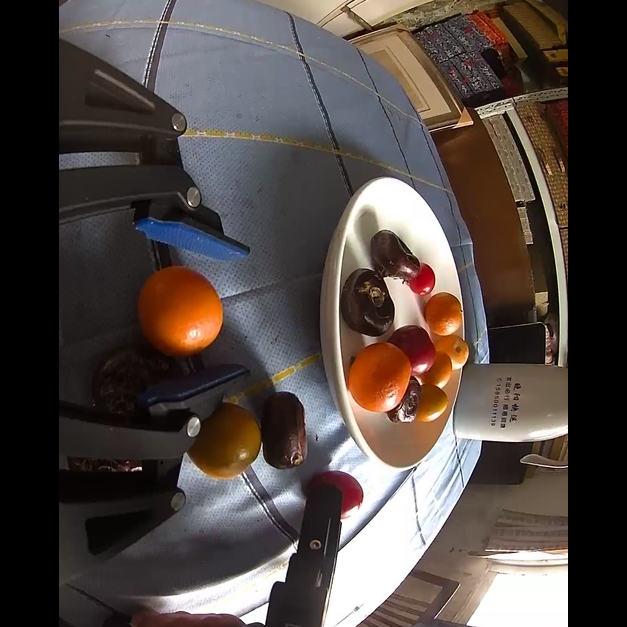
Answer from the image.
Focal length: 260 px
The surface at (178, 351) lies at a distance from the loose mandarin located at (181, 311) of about 0.017 metres.
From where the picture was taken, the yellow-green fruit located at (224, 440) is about 0.092 metres away.
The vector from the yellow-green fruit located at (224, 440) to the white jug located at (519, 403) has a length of 0.408 metres.
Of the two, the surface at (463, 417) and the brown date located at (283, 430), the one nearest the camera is the brown date located at (283, 430).
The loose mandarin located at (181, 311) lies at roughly 0.086 metres from the camera.
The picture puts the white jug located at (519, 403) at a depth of 0.287 metres.
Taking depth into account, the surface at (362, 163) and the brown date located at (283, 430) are 0.246 metres apart.
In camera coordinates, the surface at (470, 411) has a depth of 0.344 metres.
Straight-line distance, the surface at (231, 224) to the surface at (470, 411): 0.421 metres.
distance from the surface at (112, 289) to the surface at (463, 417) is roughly 0.462 metres
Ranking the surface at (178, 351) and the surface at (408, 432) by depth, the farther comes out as the surface at (408, 432).
